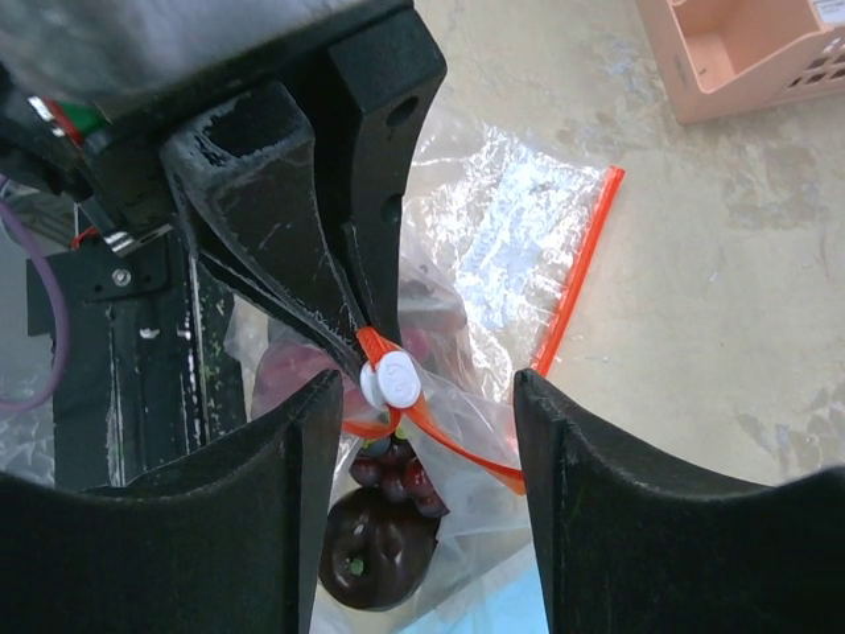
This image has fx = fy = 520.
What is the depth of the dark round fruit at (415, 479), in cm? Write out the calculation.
Actual span ≈ 1.8 cm
Edge pixels: (408, 465), (424, 497)
Span in the image = √((424 − 408)² + (497 − 465)²) = 36 px
Depth = focal length × actual span / span in the image = 520 × 1.8 / 36 = 26.0 cm
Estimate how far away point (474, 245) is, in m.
0.41
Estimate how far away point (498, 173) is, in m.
0.43
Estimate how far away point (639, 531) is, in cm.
6.1
